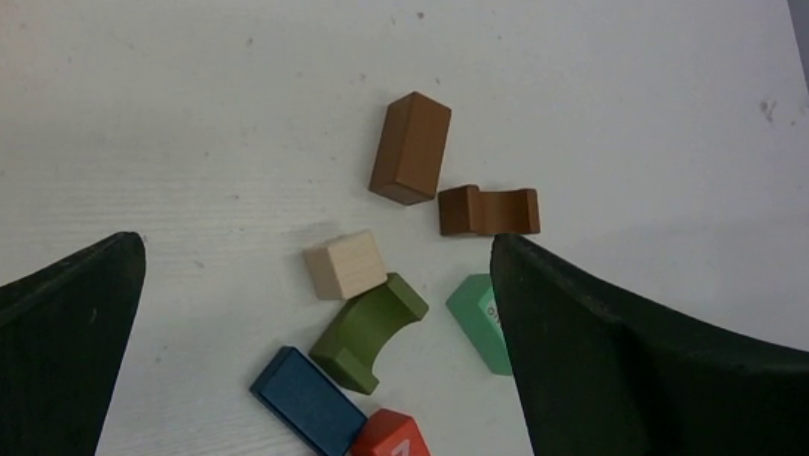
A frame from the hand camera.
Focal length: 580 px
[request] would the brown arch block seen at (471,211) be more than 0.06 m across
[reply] no
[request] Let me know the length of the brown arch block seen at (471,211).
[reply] 0.064 m
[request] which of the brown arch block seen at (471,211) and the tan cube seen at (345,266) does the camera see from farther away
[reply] the brown arch block
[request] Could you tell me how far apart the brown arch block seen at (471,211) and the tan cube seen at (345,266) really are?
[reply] 0.097 m
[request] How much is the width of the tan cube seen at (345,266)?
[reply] 0.038 m
